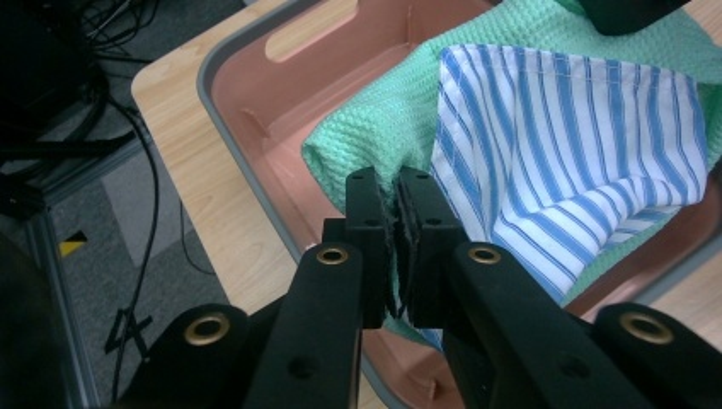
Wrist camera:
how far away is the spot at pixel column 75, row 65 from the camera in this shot roughly 121.3 cm
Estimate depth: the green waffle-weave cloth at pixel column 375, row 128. roughly 9.3 cm
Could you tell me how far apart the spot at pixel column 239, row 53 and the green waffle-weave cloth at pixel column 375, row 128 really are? roughly 20.6 cm
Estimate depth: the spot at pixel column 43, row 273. roughly 102.7 cm
